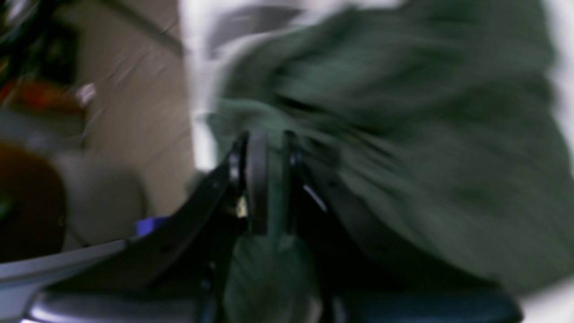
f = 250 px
Q1. Say the depth of pixel (172, 87). Measure in cm. No need to be exact. Don't use digits.
A1. one hundred twenty-one centimetres

Q2. Pixel (133, 73) is further than pixel (461, 58) by how much in cm? No need to be exact. Don't use digits.
A2. one hundred twenty centimetres

Q3. Looking at this photo, what's the depth of pixel (128, 159) in cm? No need to be exact. Don't use digits.
A3. one hundred thirty-one centimetres

Q4. Work out which of pixel (75, 131) and pixel (263, 33) is closer to the camera.
A4. pixel (263, 33)

Q5. Estimate the distance that separates pixel (74, 95) and pixel (461, 58). Measure in cm. No need to be exact. Don't use digits.
A5. two hundred six centimetres

Q6. What's the camera depth reading for pixel (74, 95) in cm? No need to be exact. Don't use digits.
A6. one hundred fifty-five centimetres

